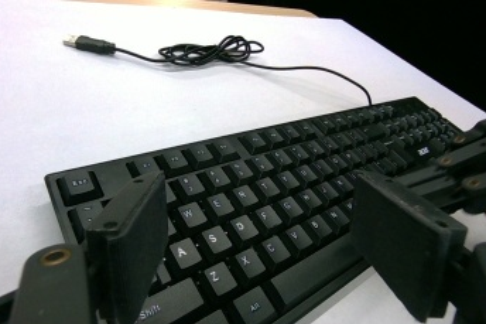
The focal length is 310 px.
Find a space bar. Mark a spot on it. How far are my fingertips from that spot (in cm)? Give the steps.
Where the fingertips would meet: pixel (262, 190), depth ≈ 11.4 cm
Space bar: pixel (288, 287), depth ≈ 15.9 cm
Ahead = object depth - fingertip depth = 15.9 - 11.4 = 4.5 cm
Right of the fingertips ≈ 1.8 cm
Down from the fingertips ≈ 5.4 cm
Total distance = √(ahead² + right² + down²) = √(4.5² + 1.8² + 5.4²) = 7.3 cm
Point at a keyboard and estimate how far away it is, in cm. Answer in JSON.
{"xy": [262, 255], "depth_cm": 17.0}
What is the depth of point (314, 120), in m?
0.28
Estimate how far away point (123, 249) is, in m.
0.07
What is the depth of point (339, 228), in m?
0.20
